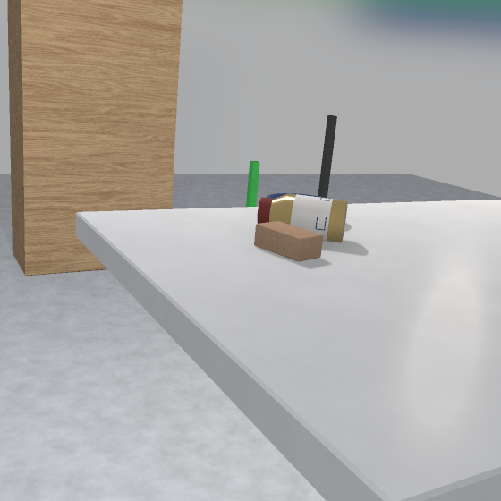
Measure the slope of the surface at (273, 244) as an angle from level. 90°.
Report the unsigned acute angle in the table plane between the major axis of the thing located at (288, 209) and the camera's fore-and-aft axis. 79°.
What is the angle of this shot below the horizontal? 16°.
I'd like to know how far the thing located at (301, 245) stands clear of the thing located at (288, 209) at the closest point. 0.013 m.
